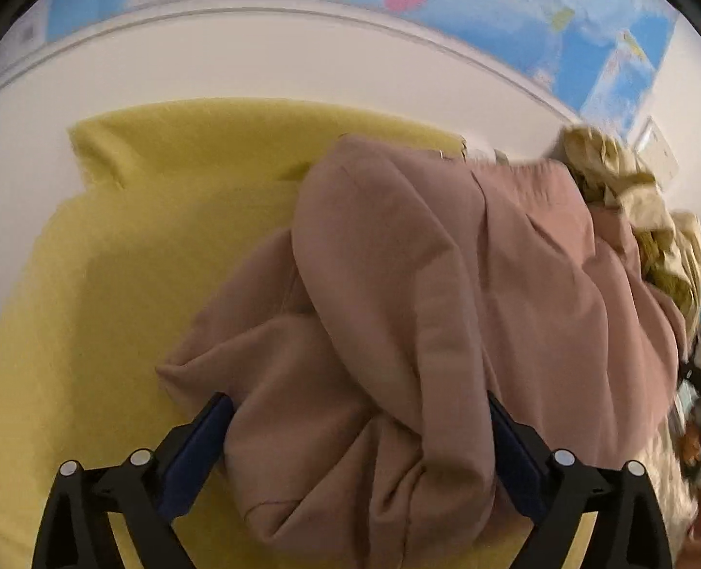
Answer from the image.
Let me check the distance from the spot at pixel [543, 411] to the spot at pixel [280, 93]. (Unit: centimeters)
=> Around 31.0 cm, point to point.
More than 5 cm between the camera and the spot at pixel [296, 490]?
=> yes
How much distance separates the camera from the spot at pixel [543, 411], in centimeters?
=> Roughly 9.9 cm.
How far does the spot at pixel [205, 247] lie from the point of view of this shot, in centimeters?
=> 17.4 cm or so.
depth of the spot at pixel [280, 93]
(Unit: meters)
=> 0.237 m, roughly.
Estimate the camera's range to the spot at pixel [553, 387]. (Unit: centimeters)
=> 10.5 cm.
